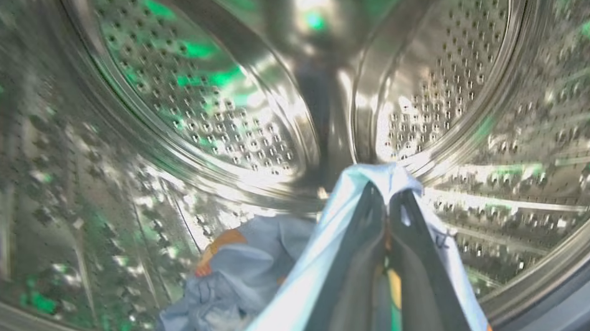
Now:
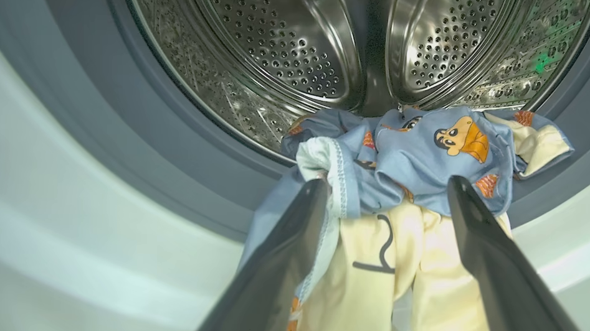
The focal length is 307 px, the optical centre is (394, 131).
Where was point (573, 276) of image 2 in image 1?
out of view
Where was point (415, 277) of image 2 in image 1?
out of view
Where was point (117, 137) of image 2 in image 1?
out of view
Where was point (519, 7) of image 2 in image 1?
[512, 71]
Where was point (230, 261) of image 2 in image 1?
out of view
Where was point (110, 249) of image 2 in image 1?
out of view
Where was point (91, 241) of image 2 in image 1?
out of view
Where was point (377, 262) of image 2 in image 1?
out of view
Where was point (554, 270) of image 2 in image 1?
out of view
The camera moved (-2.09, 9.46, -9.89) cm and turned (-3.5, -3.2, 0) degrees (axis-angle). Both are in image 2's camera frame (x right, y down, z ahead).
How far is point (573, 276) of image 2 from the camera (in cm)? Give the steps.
In image 1: out of view, so can't triangulate
Depth ≈ 23.9 cm
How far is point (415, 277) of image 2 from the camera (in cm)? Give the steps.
In image 1: out of view, so can't triangulate
Depth ≈ 17.7 cm
